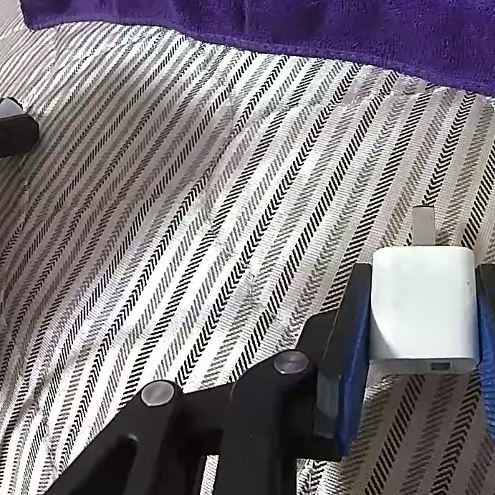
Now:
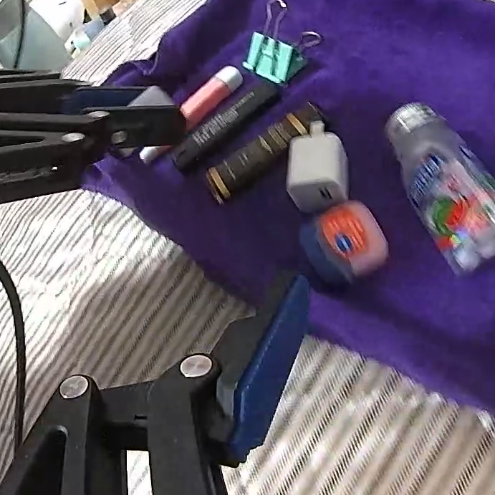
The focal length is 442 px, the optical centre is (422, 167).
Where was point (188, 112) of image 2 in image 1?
out of view
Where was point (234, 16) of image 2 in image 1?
out of view
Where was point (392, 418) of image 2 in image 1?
[395, 112]
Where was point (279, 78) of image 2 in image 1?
out of view
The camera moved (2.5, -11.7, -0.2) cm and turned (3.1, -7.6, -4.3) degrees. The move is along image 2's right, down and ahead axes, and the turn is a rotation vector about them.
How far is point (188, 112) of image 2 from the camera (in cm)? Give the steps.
In image 1: out of view, so can't triangulate
Depth: about 25.7 cm
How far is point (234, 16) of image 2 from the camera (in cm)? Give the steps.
In image 1: out of view, so can't triangulate
Depth: about 31.2 cm
